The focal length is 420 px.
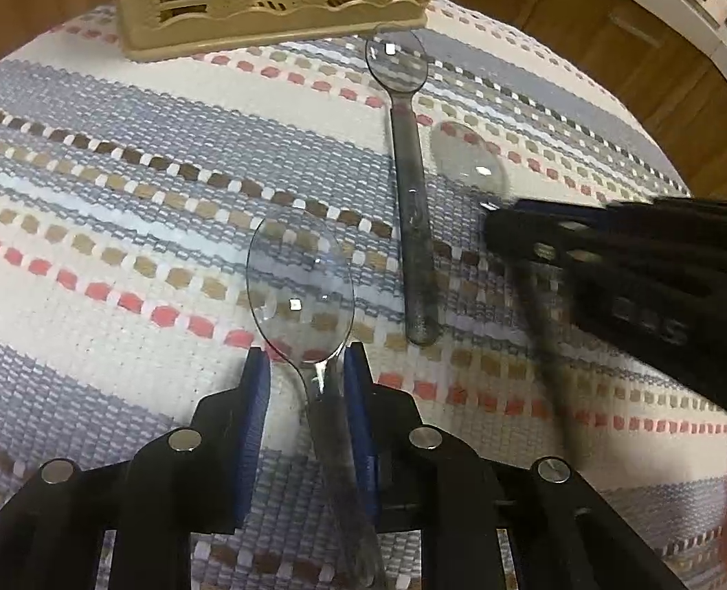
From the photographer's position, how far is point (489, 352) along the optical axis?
0.519 ft

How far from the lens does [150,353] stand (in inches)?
4.81

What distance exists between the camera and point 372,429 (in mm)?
83

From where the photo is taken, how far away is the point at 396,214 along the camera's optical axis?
16.9 cm

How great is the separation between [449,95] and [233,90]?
0.114 m

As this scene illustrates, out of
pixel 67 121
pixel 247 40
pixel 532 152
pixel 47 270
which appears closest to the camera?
pixel 47 270

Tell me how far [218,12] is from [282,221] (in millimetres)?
111

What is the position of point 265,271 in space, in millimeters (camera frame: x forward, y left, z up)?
(144, 34, 8)

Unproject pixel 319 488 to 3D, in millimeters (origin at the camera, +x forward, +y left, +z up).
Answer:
(124, 12, -61)

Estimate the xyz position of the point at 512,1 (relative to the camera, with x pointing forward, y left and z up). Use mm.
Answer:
(378, -184, 326)

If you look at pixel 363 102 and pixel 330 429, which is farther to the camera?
pixel 363 102

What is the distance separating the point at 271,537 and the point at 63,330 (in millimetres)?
95

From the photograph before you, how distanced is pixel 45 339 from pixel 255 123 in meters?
0.121

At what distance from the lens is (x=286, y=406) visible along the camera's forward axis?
13.0cm

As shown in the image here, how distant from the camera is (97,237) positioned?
0.129 meters

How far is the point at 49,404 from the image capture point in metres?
0.105

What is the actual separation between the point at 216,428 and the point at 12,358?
0.089 metres

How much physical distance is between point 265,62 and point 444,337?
0.500 feet

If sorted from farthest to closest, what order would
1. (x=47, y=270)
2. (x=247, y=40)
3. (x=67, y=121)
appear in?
(x=247, y=40)
(x=67, y=121)
(x=47, y=270)

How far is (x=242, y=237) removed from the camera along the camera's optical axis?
14.6cm

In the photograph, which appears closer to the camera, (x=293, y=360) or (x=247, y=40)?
(x=293, y=360)

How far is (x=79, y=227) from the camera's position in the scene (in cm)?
12.7

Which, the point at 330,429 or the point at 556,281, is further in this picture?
the point at 556,281
